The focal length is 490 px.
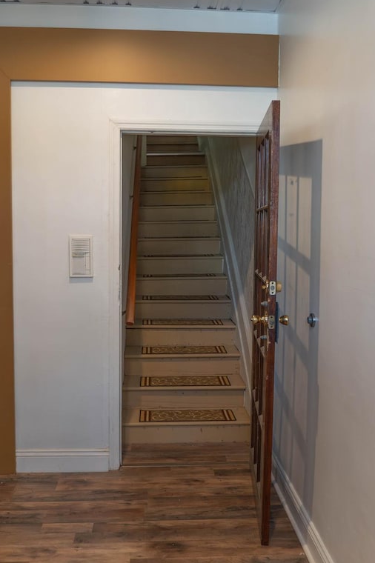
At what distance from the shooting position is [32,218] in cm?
280

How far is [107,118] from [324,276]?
5.06ft

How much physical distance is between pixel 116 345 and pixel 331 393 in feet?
4.45

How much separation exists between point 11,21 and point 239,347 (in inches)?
102

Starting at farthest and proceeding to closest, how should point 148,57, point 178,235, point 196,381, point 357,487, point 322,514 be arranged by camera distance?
point 178,235, point 196,381, point 148,57, point 322,514, point 357,487

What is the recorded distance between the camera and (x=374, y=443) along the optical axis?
1590 millimetres

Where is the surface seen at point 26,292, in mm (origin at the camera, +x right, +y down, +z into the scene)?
(-928, 66, 2833)

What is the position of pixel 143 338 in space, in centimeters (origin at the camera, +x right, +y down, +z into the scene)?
(-35, 45, 389)

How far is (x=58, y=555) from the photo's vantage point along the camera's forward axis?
2181mm

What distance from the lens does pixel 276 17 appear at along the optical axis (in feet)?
9.19

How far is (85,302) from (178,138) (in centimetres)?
435

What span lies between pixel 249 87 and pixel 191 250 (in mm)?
2249

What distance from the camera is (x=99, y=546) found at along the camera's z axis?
7.40 ft

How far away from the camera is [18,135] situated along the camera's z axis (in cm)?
274

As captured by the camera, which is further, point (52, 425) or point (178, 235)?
point (178, 235)

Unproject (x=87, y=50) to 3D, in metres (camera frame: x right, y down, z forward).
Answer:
(-0.56, -1.29, 2.72)

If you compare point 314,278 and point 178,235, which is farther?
point 178,235

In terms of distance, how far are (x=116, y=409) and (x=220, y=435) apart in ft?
2.48

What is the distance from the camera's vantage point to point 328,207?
6.54 ft

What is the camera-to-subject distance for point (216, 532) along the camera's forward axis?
93.2 inches

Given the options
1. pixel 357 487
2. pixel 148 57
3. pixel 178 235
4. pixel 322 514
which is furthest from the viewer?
pixel 178 235

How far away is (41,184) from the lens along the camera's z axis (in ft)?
9.12

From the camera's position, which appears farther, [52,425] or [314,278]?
[52,425]
